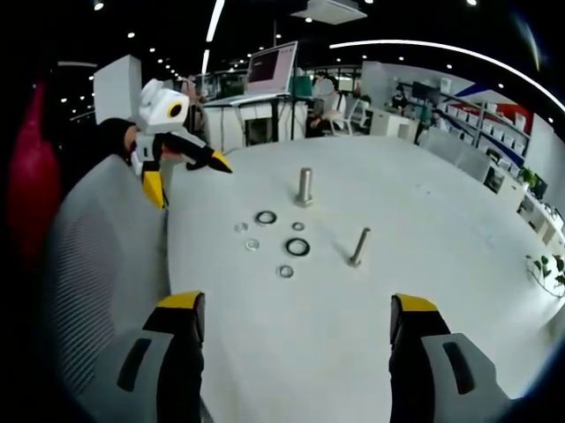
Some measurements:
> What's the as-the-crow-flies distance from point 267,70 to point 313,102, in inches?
approx. 58.3 inches
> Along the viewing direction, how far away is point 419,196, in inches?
approx. 15.1 inches
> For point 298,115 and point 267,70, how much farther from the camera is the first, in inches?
approx. 48.3 inches
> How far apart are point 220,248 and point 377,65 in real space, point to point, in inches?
approx. 183.8 inches
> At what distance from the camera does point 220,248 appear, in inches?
approx. 9.8 inches
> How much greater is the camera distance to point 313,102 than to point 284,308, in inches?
approx. 68.7 inches
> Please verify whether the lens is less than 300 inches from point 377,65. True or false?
true
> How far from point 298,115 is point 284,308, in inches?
approx. 83.1 inches
